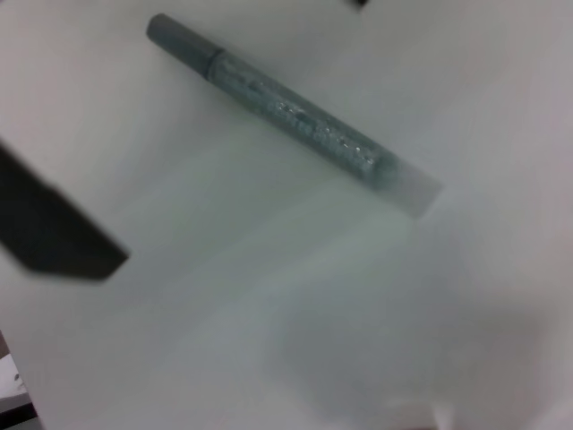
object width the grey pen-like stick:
1.4 cm
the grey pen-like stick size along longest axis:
13.1 cm
